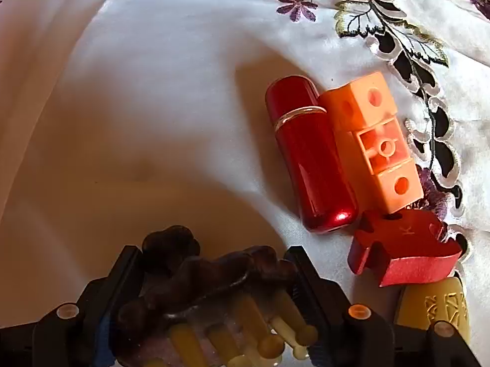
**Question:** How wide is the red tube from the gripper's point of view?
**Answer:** 23 mm.

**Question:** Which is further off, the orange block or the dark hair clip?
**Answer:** The orange block.

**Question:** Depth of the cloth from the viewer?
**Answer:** 162 mm.

